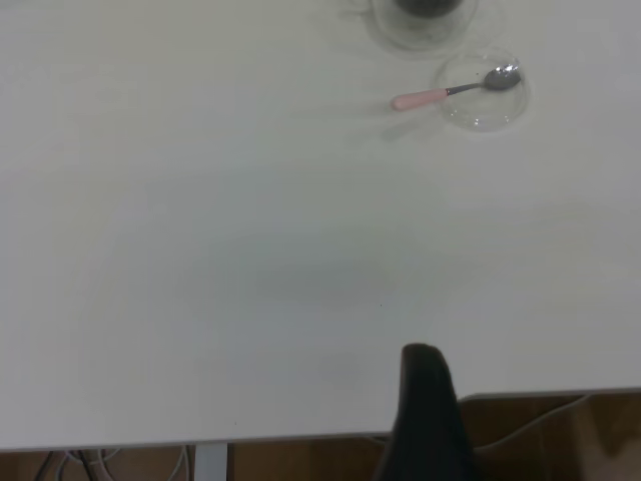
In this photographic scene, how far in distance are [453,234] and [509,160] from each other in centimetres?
9.2

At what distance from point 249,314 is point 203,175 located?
137mm

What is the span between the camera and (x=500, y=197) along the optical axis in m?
0.53

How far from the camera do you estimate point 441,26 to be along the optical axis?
2.008 feet

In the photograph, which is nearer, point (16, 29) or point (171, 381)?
point (171, 381)

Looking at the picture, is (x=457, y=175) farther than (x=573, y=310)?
Yes

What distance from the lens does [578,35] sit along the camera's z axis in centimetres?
61.1

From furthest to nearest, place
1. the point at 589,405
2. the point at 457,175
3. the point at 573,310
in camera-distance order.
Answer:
the point at 589,405 > the point at 457,175 > the point at 573,310

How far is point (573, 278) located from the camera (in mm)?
502

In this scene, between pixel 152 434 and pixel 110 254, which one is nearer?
pixel 152 434

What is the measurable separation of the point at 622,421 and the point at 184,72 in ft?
3.49

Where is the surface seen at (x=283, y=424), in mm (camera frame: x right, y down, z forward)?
(-32, 131, 454)

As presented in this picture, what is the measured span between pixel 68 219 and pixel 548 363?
407mm

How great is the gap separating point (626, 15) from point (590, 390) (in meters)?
0.39

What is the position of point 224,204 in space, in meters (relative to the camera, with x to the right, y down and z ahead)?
(-0.089, -0.037, 0.531)

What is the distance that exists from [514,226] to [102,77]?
1.327ft

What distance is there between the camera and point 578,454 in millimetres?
1177

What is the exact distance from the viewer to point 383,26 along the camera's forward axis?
2.018 feet

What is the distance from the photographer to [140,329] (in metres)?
0.48

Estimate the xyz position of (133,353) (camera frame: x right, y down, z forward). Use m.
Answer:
(-0.149, 0.082, 0.476)

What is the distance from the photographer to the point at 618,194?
534mm

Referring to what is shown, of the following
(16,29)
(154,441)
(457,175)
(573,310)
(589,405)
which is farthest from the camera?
(589,405)

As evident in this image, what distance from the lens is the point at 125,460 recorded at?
1180 millimetres
